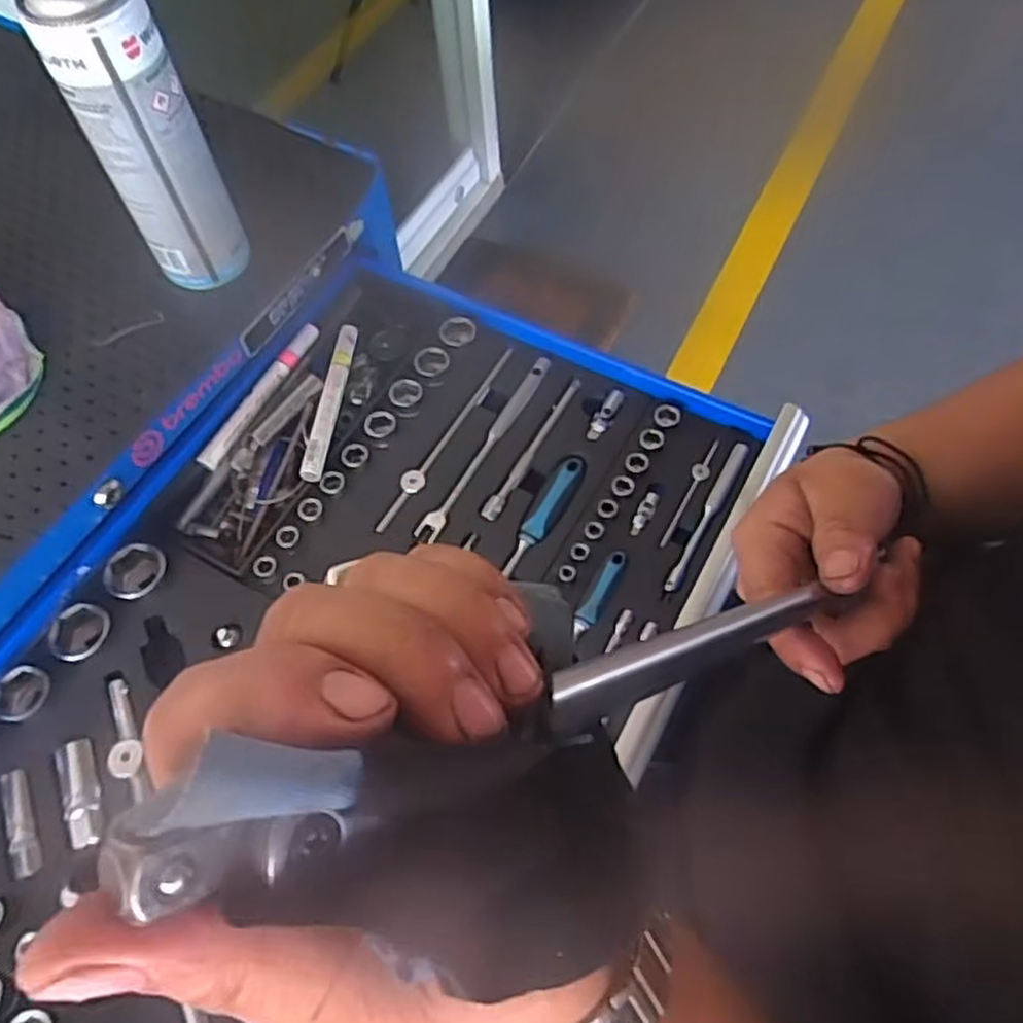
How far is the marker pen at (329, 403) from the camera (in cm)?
63.0
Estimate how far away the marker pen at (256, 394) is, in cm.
63.3
